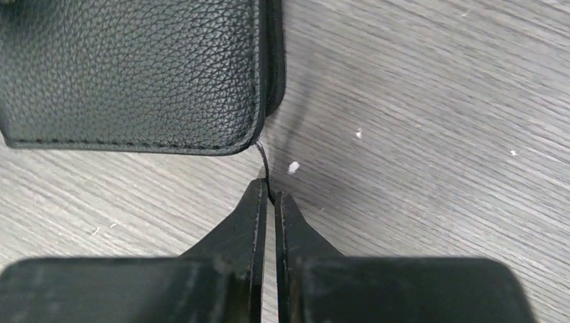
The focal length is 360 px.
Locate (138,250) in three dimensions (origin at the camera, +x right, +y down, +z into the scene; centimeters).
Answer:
(-6.9, 4.2, 17.1)

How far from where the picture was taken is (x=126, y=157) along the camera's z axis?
16.2cm

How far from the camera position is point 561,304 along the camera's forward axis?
0.461 ft

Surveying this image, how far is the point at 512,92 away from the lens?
12.9cm

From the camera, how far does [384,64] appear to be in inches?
5.32

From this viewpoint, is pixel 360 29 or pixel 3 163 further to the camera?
pixel 3 163

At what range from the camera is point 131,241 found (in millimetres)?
170

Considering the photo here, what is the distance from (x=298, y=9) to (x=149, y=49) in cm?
5.7

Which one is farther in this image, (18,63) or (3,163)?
(3,163)

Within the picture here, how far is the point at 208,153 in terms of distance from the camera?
0.137 metres

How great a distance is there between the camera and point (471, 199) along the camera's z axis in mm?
139

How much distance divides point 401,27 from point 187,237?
12.5 centimetres

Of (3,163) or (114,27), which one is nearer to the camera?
(114,27)

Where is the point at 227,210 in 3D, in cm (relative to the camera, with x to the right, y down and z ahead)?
(-2.5, 2.2, 15.8)

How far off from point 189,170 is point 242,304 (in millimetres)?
116

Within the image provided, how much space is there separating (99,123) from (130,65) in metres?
0.026

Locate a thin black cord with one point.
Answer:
[264, 158]

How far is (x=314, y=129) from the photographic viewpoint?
14.4 cm
